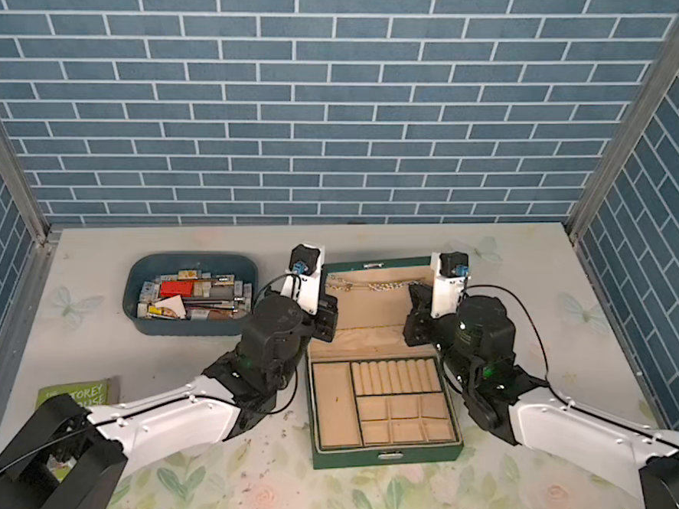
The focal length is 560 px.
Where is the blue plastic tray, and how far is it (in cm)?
(185, 293), 109.2 cm
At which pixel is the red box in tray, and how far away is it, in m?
(168, 288), 1.110 m
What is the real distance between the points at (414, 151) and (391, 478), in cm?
61.9
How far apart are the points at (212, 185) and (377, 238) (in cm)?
37.3
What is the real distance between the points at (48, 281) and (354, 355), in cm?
63.5
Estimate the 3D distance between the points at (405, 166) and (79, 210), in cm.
71.2
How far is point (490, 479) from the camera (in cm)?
88.9
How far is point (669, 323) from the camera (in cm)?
98.0
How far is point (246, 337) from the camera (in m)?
0.635
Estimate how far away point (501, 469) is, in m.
0.901
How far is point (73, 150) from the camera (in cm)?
110.7
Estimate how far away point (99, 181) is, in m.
1.178
